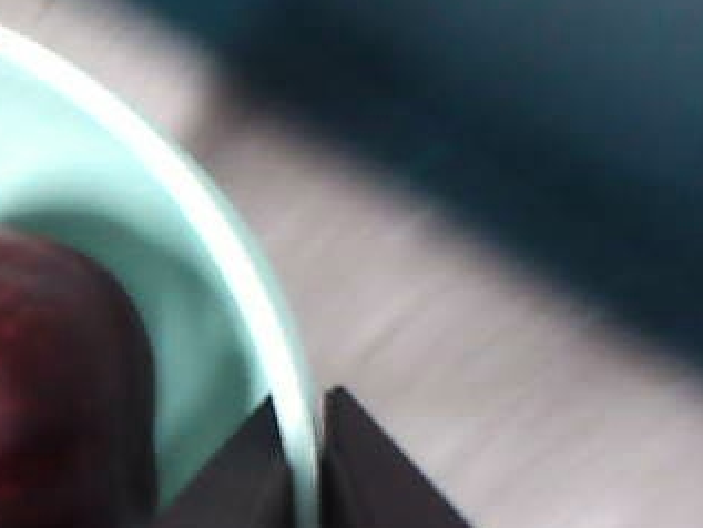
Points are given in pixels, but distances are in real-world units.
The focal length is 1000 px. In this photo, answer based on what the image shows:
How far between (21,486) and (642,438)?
0.461 ft

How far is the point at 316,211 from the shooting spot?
0.230 m

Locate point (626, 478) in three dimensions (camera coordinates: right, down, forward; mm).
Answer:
(57, 44, 215)

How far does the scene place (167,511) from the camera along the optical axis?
0.094 meters

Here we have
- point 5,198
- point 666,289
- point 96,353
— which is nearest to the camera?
point 96,353

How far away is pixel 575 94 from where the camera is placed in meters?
0.219

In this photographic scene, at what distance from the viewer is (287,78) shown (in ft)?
0.755

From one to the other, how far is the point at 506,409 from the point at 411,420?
0.82 inches

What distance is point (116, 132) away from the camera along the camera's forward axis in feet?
0.325

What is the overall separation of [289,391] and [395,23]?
144mm

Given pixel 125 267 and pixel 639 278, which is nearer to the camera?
pixel 125 267

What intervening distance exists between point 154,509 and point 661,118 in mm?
134

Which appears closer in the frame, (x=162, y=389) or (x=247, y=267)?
(x=247, y=267)

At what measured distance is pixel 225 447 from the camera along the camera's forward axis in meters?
0.108

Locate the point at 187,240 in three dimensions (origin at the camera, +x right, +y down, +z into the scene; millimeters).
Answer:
(-24, -3, 142)

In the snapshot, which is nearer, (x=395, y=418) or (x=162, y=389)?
(x=162, y=389)

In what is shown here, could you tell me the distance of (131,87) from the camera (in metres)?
0.240

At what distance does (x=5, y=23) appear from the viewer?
0.814 ft

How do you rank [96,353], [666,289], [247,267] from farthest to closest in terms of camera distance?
1. [666,289]
2. [96,353]
3. [247,267]

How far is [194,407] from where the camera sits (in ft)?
0.503

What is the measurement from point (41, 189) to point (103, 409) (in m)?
0.040

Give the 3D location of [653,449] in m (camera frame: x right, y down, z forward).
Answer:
(0.062, 0.038, 0.215)

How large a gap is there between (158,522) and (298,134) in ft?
0.485
